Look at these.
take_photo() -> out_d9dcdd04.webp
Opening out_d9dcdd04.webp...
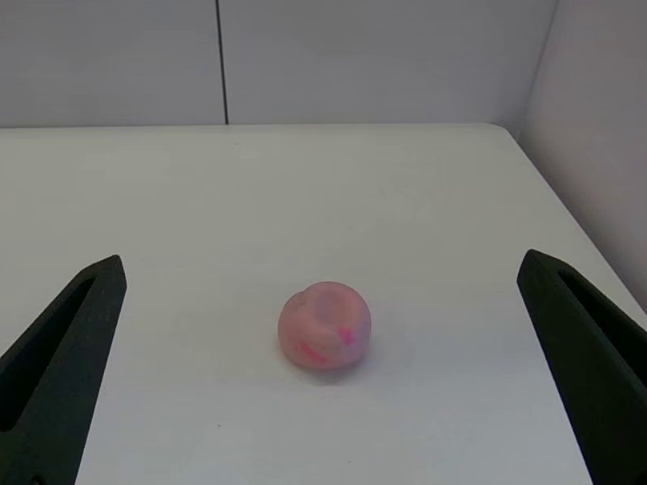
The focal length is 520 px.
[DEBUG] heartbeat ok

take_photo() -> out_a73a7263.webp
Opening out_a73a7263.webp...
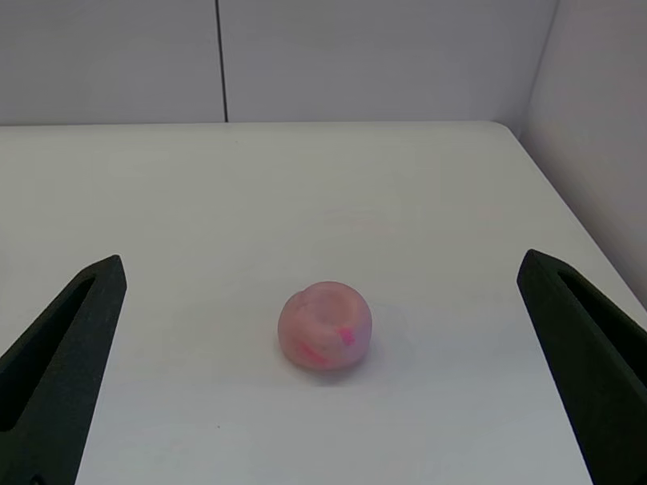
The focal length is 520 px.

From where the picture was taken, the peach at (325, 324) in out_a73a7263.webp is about 13 inches away.
